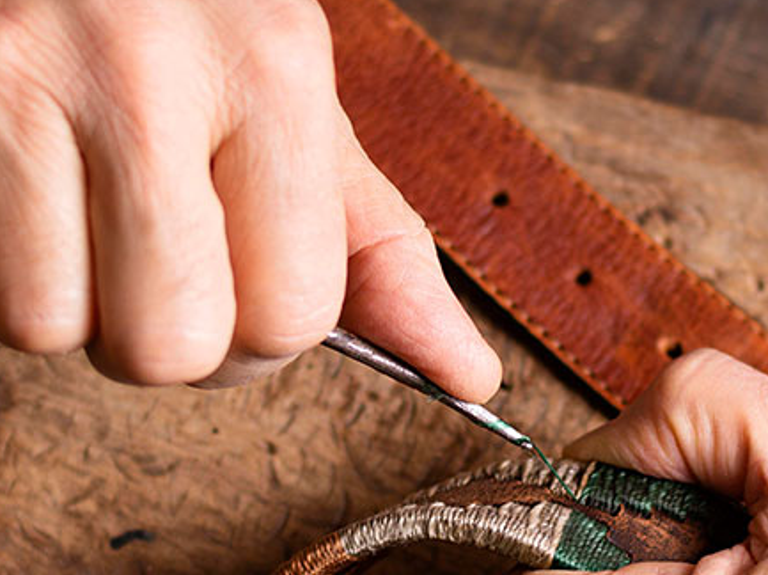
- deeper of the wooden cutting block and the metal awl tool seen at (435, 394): wooden cutting block
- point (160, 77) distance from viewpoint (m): 0.287
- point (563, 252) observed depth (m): 0.386
